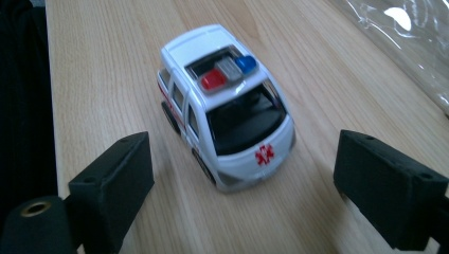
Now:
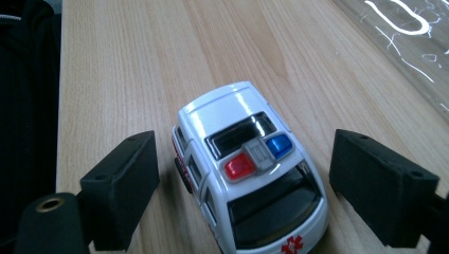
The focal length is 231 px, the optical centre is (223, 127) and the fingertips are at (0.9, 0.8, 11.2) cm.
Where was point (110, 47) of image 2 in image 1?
[95, 21]
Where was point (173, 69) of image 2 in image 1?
[155, 37]
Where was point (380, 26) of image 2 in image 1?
out of view
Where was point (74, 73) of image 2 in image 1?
[62, 45]
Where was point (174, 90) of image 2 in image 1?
[157, 54]
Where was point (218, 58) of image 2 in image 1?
[196, 25]
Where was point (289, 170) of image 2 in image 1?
[256, 86]
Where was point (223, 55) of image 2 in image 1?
[201, 23]
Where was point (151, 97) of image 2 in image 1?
[137, 62]
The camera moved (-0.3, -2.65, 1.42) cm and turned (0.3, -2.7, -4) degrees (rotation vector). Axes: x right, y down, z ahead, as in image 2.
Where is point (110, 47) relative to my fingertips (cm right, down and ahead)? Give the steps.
Match in image 1: (95, 21)
Lens distortion: small
With the camera's turn undone = (95, 21) rotated by (-0.3, 2.7, 4) degrees = (117, 17)
Shift in y = 17 - 47 = -30 px
Pixels from centre = 17 - 127 = -110 px
Depth = (focal length * move down - pixels from centre * move ahead) / shift = (231 * (-2.65) - (-110) * 1.42) / (-30) = (-612.15 - (-156.2)) / (-30) = -455.95 / (-30) = 15.2 cm
Right of the camera ~ -7.5 cm
Down from the camera ~ -5.4 cm
Offset = (right, down, depth) - fingertips = (-7.5, -5.4, 15.2) - (0.9, 0.8, 11.2) = (-8.4, -6.2, 4.0) cm
Between the fingers? no
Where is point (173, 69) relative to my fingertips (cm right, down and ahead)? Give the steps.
Match in image 1: (155, 37)
Lens distortion: small
With the camera's turn undone = (155, 37) rotated by (-0.3, 2.7, 4) degrees = (173, 35)
Shift in y = 35 - 69 = -34 px
Pixels from centre = 35 - 127 = -92 px
Depth = (focal length * move down - pixels from centre * move ahead) / shift = (231 * (-2.65) - (-92) * 1.42) / (-34) = (-612.15 - (-130.64)) / (-34) = -481.51 / (-34) = 14.2 cm
Right of the camera = (x - centre x) * depth / focal length = (173 - 223) * 14.2 / 231 = -3.1 cm
Down from the camera = (y - centre y) * depth / focal length = (69 - 127) * 14.2 / 231 = -3.6 cm
Offset = (right, down, depth) - fingertips = (-3.1, -3.6, 14.2) - (0.9, 0.8, 11.2) = (-4.0, -4.4, 3.0) cm
Between the fingers? no
